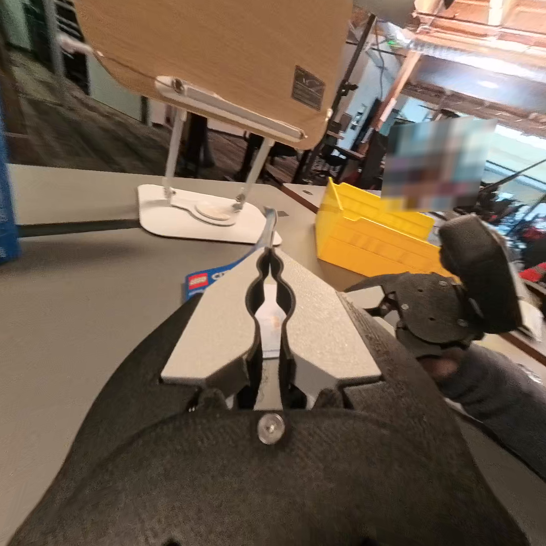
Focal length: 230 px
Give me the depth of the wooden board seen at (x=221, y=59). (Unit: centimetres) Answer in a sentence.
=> The camera is separated from the wooden board seen at (x=221, y=59) by 26.9 cm.
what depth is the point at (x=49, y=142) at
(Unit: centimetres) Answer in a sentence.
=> In this image, the depth of the point at (x=49, y=142) is roughly 187.6 cm.
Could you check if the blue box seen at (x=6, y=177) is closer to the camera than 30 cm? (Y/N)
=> Y
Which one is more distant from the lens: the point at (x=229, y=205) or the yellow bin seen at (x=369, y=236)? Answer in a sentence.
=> Between the point at (x=229, y=205) and the yellow bin seen at (x=369, y=236), the more distant from the lens is the point at (x=229, y=205).
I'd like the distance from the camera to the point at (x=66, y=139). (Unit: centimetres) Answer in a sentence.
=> The point at (x=66, y=139) sits 203.8 cm from the camera.
